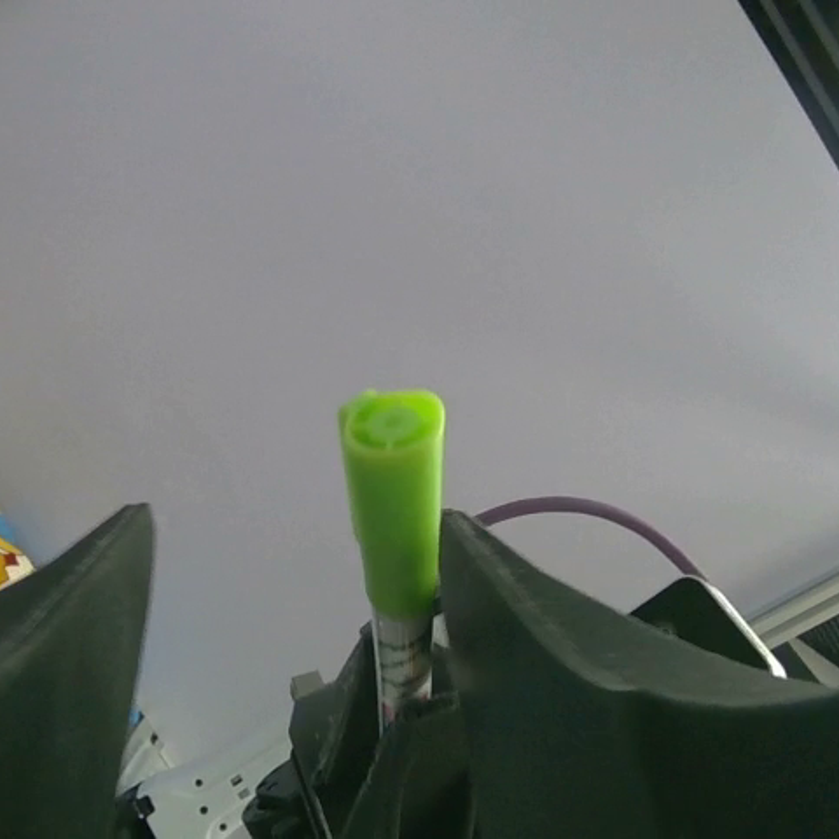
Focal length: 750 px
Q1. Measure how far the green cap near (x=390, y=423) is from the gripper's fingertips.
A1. Something like 2.6 in.

